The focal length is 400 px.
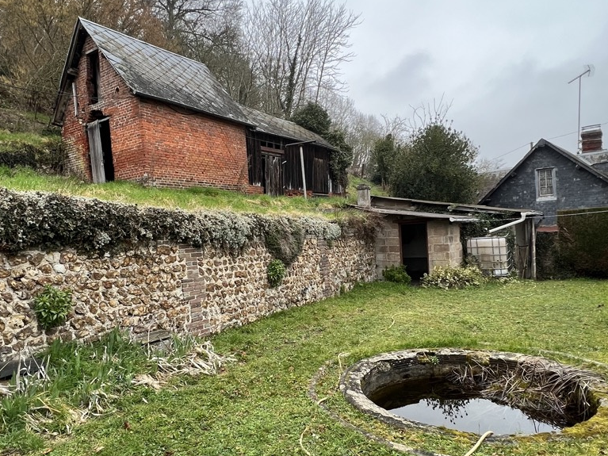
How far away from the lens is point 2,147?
1174 centimetres

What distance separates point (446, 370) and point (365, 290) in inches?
267

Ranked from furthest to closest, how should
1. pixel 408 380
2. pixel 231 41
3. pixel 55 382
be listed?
pixel 231 41 → pixel 408 380 → pixel 55 382

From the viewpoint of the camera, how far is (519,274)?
15.1m

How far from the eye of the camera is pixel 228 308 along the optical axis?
7695mm

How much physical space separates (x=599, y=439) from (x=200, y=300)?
5.61 metres

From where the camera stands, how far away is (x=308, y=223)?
1042 centimetres

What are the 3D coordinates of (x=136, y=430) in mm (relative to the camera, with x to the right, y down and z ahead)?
(-1595, 1914, 3671)

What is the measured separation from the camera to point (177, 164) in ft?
39.7

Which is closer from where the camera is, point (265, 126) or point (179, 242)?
point (179, 242)

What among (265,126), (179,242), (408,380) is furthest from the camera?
(265,126)

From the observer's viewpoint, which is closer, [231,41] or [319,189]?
[319,189]

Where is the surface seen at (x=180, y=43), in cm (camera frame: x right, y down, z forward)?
(-677, -995, 2190)

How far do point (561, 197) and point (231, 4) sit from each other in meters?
20.7

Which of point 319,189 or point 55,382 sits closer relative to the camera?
point 55,382

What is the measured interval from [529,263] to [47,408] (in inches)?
612

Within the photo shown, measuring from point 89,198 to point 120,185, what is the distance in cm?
428

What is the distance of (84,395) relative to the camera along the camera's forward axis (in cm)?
409

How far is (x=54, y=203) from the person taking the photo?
4790 millimetres

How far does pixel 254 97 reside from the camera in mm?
25185

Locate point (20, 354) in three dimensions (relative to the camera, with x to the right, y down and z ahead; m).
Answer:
(-3.23, 1.44, 4.36)

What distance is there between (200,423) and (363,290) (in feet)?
28.8

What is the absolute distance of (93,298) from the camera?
206 inches
